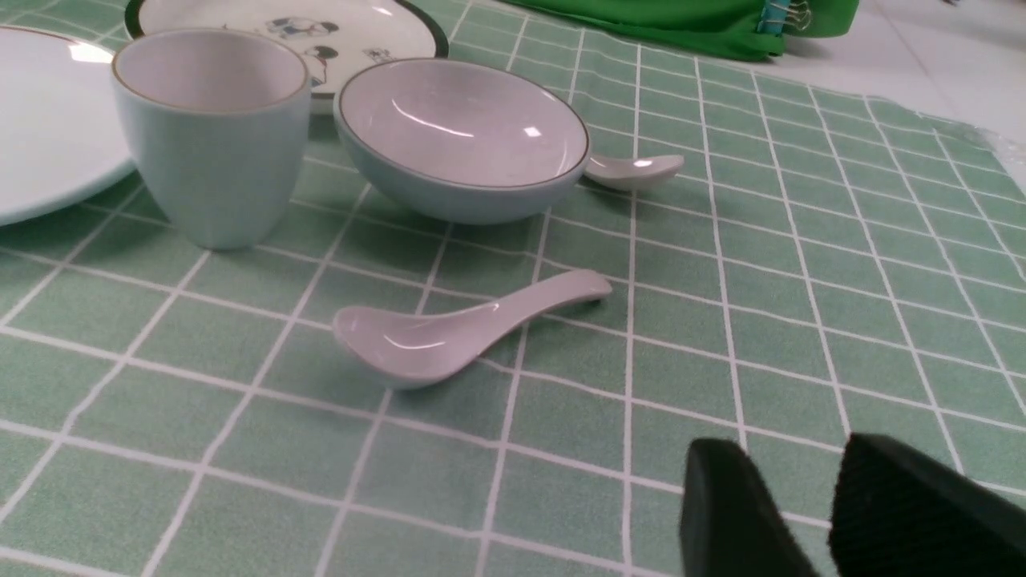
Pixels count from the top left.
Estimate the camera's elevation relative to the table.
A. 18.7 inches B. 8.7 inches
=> B
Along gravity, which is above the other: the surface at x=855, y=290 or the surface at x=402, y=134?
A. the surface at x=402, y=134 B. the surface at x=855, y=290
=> A
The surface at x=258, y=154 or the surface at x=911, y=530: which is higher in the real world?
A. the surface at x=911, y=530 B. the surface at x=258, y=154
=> A
